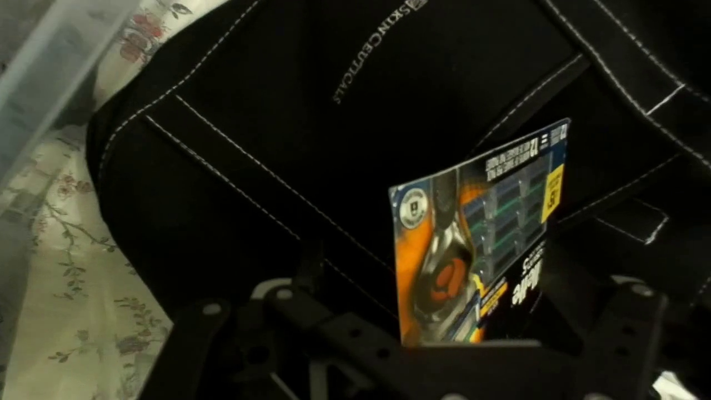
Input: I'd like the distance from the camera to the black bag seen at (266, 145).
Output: Close to 28.0 centimetres.
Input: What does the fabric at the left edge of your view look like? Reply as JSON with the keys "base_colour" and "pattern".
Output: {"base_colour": "cream", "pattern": "floral"}
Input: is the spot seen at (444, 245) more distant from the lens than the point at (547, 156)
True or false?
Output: false
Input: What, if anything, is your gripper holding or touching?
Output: It seems to be holding a flat, colourful package with orange and dark blue printing.
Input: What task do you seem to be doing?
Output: Moving a packaged item
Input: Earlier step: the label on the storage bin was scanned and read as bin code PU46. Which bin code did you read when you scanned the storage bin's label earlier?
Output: The bin code I read was PU46.
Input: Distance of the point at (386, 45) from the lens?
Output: Roughly 24.3 centimetres.
